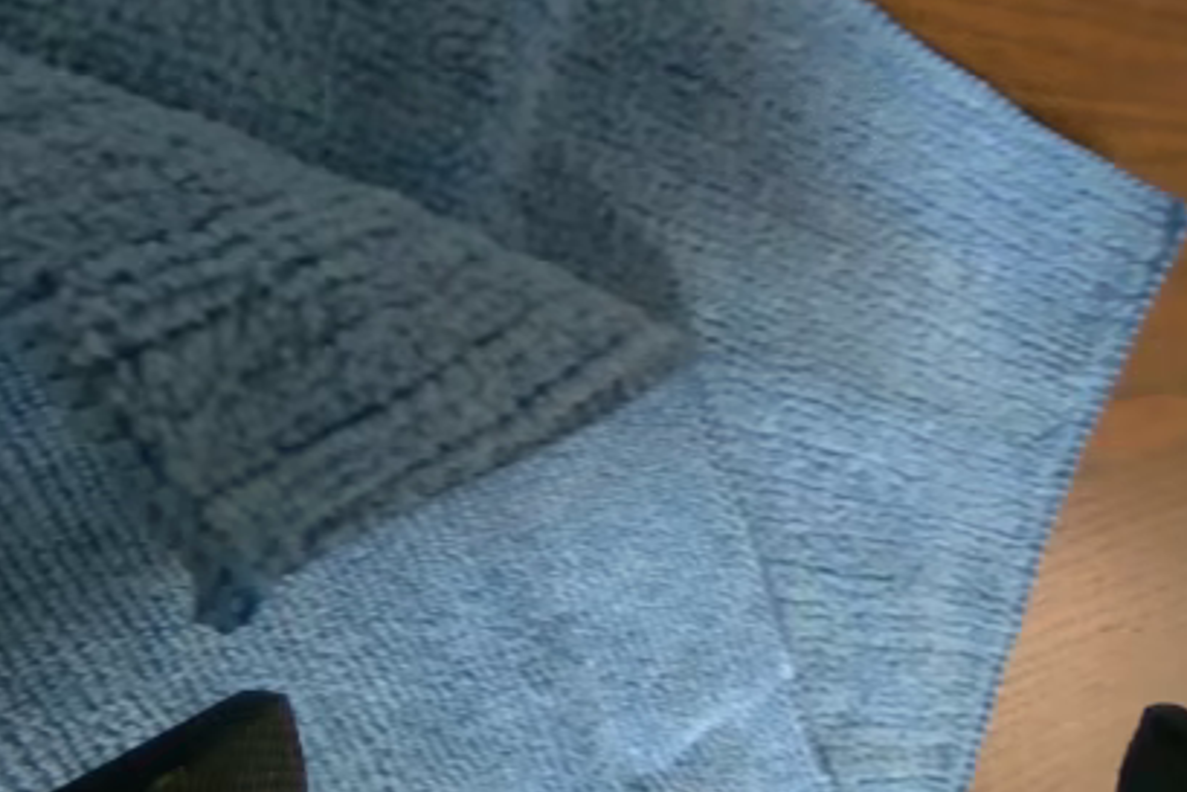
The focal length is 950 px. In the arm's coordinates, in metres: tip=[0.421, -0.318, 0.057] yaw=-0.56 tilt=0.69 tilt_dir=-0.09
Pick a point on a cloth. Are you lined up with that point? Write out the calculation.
Cloth: pixel (285, 181)
Going straight down, the gripper lands at: (481, 593)
Offset right in the image ≈ -0.026 m
Offset up in the image ≈ 0.057 m
Image right, in the arm's axes = (cos(yaw), sin(yaw)) = (cos(-0.56), sin(-0.56)) = (0.847, -0.531)
Image up, in the arm's axes = (-sin(yaw), cos(yaw)) = (0.531, 0.847)
Move = offset right × image right + offset up × image up = -0.026 × (0.847, -0.531) + 0.057 × (0.531, 0.847) = (0.008, 0.062) m
Goal = tip + move = (0.421, -0.318) + (0.008, 0.062) = (0.429, -0.256) m
Distance to move = √(0.008² + 0.062²) = 0.063 m
Lined up (within 0.02 m)? 0.063 ≥ 0.02, so no
